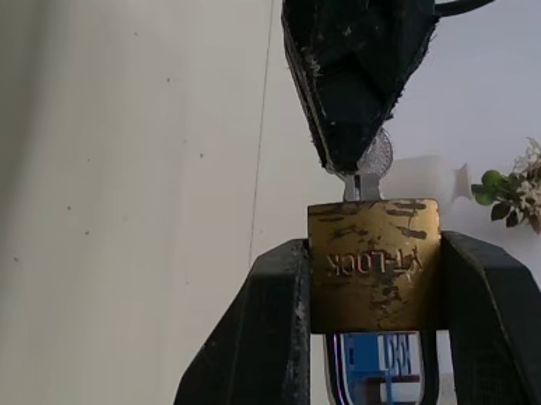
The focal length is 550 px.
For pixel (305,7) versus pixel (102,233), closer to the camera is pixel (305,7).
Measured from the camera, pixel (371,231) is 10cm away.
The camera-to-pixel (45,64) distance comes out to 22cm.
